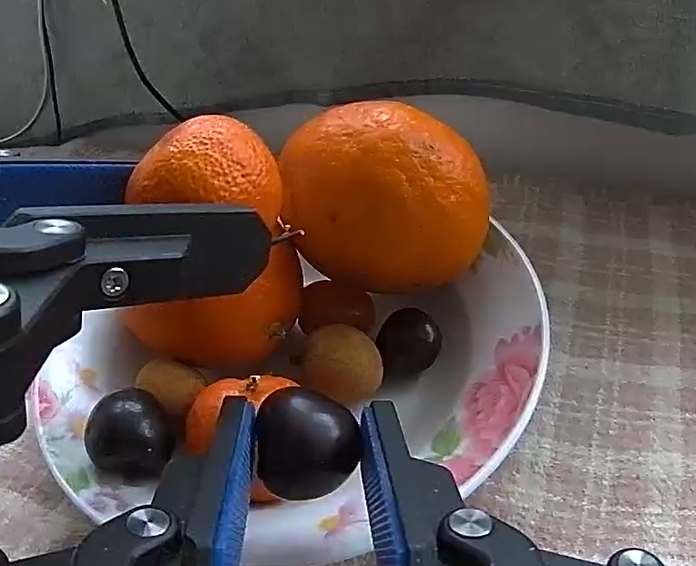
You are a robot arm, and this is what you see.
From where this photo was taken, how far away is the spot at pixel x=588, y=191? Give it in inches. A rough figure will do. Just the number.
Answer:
11
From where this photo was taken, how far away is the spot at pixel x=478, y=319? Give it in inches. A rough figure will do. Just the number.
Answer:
7
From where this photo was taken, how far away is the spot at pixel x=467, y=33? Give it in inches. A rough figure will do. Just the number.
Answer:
10
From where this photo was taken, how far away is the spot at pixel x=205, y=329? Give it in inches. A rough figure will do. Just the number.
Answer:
7
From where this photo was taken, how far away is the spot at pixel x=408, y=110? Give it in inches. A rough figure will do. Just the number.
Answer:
7
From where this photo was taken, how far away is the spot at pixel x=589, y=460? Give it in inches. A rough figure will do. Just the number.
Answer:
7
